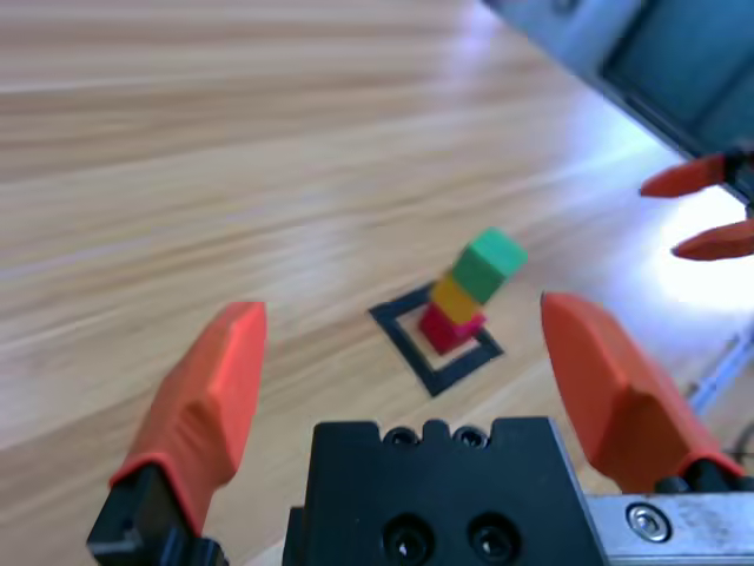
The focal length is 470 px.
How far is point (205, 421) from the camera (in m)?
0.093
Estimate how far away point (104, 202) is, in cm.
43.5
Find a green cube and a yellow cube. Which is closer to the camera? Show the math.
Green cube: pixel (490, 260), depth ≈ 35.2 cm
Yellow cube: pixel (449, 295), depth ≈ 39.7 cm
Compare the depths: 35.2 < 39.7
Answer: green cube
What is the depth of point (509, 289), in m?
0.518
